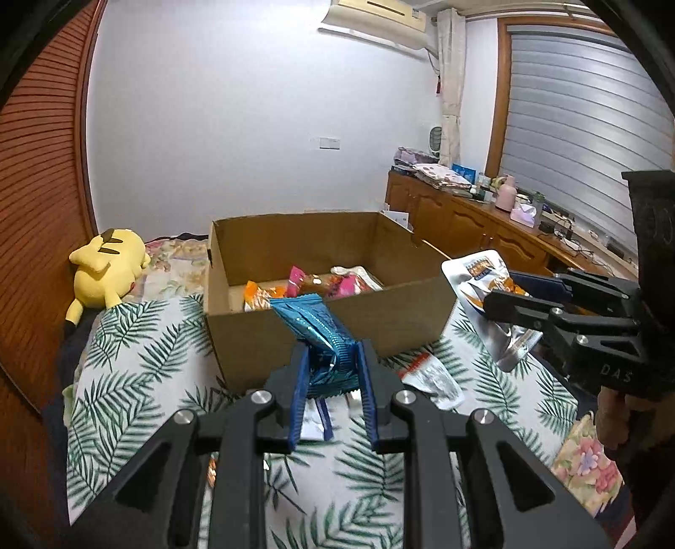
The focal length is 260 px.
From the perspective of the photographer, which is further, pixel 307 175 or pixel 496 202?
pixel 307 175

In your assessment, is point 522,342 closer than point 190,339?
Yes

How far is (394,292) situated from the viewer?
9.72 inches

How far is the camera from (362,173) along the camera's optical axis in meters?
1.973

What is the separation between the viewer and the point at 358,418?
242mm

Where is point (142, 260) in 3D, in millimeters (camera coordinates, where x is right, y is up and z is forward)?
(-752, 79, 808)

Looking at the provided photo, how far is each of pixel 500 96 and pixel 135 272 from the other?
7.632 ft

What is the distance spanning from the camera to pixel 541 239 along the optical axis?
3.205 feet

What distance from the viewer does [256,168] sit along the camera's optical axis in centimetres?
165.7

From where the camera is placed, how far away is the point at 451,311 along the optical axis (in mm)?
324

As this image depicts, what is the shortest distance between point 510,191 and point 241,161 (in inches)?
69.90

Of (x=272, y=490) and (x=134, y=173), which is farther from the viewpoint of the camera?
(x=134, y=173)

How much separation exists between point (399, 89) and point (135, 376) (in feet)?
7.586

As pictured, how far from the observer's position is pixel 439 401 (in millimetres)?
255

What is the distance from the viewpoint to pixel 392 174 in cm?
200.6

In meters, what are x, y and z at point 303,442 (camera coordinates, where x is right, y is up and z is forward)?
(-0.030, -0.155, 0.213)

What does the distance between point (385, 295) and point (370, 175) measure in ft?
6.502

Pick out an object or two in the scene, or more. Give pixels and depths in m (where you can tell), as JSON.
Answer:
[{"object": "white wrapper", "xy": [435, 380], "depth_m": 0.272}, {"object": "shiny blue snack packet", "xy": [314, 330], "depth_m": 0.119}, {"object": "yellow plush toy", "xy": [106, 266]}, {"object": "wooden cabinet", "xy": [485, 228], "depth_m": 1.284}]
